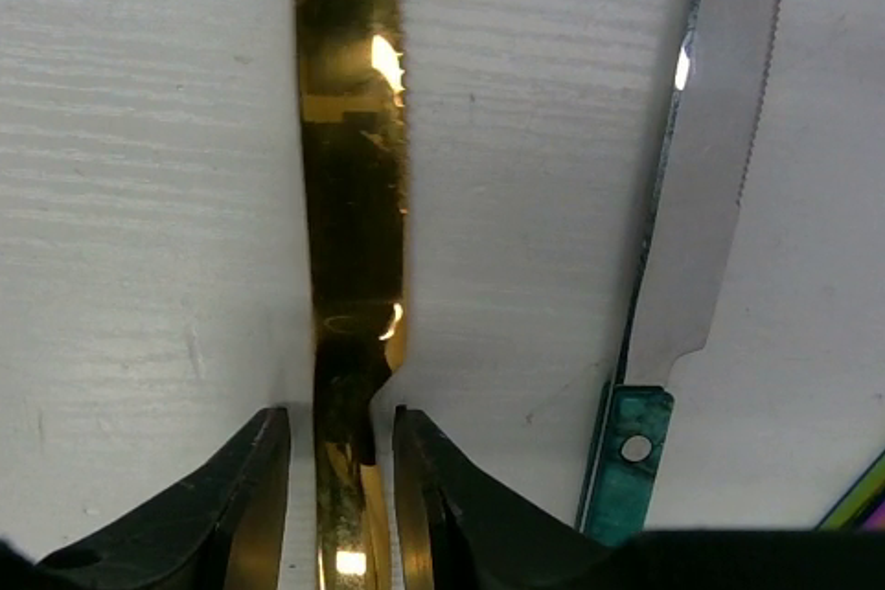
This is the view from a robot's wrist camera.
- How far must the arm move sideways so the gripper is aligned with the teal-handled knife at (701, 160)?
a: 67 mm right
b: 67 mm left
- a
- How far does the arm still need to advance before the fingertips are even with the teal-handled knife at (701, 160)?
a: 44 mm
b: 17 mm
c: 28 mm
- c
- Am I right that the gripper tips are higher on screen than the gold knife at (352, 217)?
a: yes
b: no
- b
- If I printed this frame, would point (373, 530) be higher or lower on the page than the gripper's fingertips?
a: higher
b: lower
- b
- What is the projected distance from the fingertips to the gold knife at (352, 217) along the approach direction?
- 20 mm
